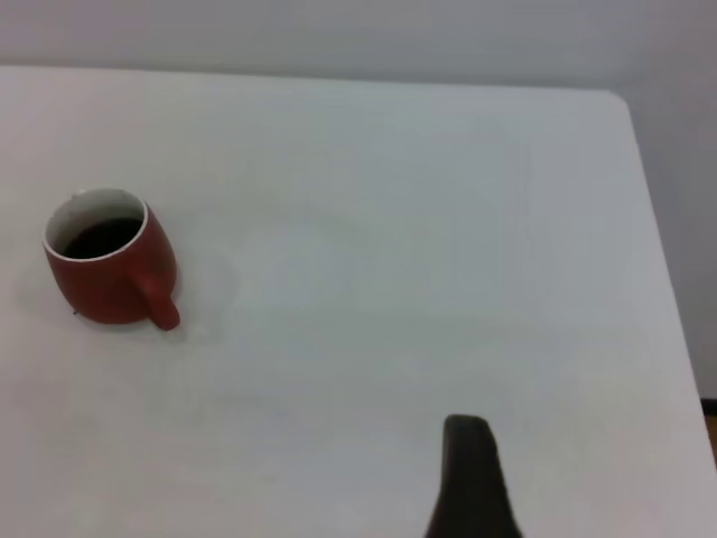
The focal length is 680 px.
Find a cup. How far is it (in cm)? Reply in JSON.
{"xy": [120, 288], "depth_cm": 51.6}
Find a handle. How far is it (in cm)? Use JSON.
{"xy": [163, 311], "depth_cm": 52.6}
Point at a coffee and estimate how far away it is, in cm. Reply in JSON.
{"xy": [105, 235], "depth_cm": 52.4}
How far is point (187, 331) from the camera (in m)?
0.570
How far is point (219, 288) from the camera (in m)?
0.596
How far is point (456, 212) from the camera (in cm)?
65.4
